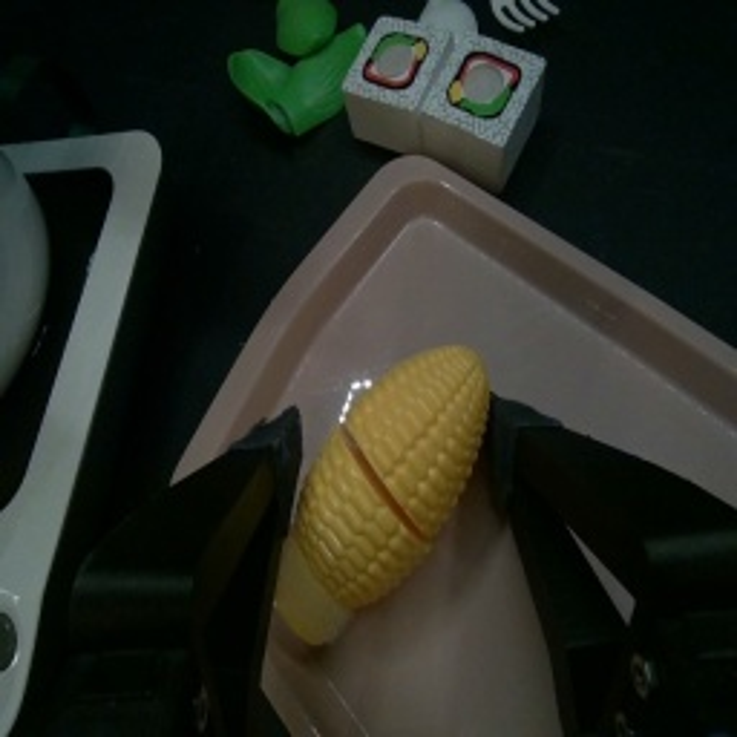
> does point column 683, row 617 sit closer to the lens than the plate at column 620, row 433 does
yes
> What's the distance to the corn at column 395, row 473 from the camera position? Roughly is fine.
11 centimetres
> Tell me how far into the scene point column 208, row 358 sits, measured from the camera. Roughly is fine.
18 centimetres
